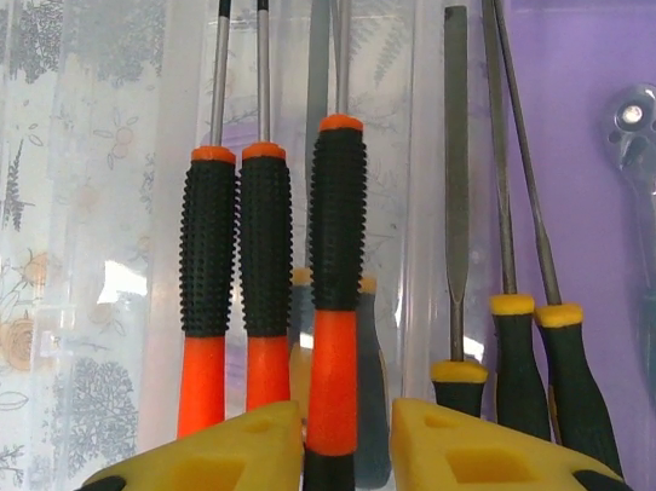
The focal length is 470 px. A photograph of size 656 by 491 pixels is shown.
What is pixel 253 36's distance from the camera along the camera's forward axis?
24.4cm

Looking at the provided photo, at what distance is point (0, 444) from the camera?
0.808 feet

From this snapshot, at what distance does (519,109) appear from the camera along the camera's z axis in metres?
0.22

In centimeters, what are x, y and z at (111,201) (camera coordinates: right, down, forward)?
(-11.2, -2.3, 24.8)

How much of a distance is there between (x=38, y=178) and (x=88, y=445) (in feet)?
0.46

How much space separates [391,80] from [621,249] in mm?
136

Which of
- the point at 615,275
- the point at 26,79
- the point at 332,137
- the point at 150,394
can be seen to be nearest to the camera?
the point at 332,137

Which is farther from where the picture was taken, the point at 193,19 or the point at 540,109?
the point at 193,19

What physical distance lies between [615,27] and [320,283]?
215 mm

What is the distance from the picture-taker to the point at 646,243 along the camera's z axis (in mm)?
213

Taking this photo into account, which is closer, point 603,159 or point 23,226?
point 603,159

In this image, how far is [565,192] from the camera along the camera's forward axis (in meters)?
0.22

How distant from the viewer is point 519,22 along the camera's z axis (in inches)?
8.96

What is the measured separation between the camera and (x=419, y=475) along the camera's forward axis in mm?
67

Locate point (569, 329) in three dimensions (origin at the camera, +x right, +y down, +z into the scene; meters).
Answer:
(0.068, 0.024, 0.131)

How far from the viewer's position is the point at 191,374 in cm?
11.2

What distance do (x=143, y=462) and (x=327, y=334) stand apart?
0.04 m

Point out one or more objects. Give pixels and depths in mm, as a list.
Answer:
- black-orange screwdriver (337, 302): 104 mm
